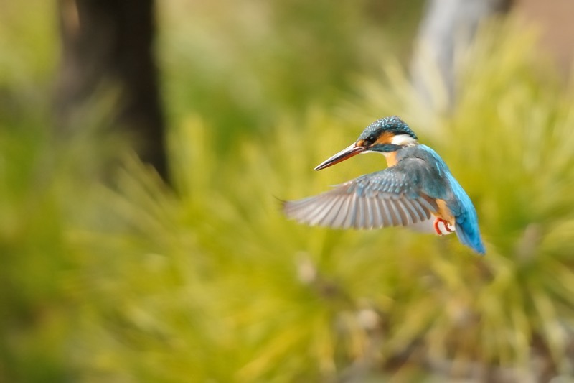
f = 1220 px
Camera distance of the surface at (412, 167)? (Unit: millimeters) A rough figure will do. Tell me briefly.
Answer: 808mm.
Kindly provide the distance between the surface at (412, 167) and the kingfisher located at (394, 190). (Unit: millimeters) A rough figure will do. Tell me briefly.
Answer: approx 20mm
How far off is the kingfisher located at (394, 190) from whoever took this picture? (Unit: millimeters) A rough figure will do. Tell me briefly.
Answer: About 804mm from the camera.
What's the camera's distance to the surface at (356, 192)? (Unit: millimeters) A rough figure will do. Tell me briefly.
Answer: 837mm, roughly.
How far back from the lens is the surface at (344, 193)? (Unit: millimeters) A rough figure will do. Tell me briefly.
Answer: I'd estimate 847mm.
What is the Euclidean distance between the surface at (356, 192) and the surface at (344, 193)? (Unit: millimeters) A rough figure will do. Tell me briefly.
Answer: About 13mm, straight-line.
